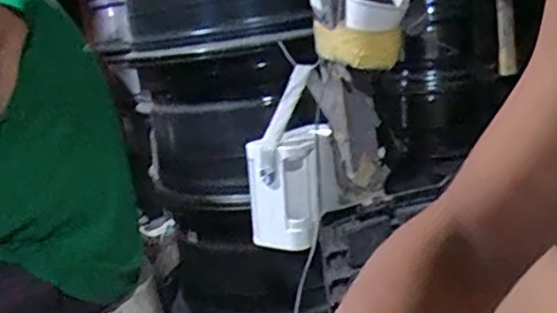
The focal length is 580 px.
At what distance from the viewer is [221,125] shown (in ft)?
3.582

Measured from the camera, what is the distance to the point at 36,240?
0.827 m

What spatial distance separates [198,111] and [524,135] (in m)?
0.807

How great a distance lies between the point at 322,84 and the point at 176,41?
0.309 m

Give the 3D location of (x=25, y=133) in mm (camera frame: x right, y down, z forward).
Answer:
(-408, -36, 935)

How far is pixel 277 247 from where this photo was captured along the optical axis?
853mm

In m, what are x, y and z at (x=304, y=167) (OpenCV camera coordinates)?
(0.037, 0.016, 0.831)

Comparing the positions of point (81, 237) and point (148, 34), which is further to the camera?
point (148, 34)

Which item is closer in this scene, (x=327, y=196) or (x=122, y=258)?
(x=327, y=196)

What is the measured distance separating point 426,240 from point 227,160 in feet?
2.330

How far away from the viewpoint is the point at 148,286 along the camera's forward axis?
97.6 centimetres

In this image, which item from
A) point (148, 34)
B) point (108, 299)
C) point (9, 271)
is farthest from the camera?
point (148, 34)

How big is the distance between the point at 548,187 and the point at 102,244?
2.336 ft

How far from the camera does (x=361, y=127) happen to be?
2.758ft

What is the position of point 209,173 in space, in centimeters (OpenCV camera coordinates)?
(-12.3, 3.1, 104.5)

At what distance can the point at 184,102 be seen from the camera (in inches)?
41.35

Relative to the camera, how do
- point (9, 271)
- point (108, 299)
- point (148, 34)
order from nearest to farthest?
point (9, 271)
point (108, 299)
point (148, 34)

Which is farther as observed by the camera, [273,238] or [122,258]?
[122,258]

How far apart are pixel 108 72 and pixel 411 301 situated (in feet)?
4.072

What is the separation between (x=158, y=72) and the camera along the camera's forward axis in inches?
39.95

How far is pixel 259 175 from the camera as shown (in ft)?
2.708

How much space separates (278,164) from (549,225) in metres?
0.502

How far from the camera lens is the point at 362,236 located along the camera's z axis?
85.4 centimetres
